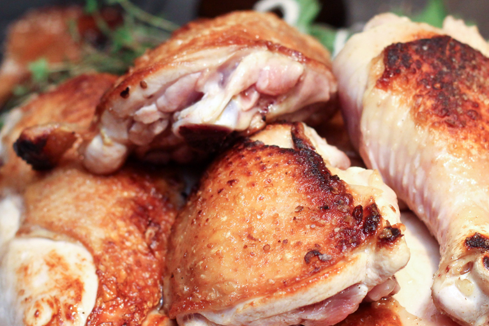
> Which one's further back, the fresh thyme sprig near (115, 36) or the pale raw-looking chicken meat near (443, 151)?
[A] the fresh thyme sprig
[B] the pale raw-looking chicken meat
A
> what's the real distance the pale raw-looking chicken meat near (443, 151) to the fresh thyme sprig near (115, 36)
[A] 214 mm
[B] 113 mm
A
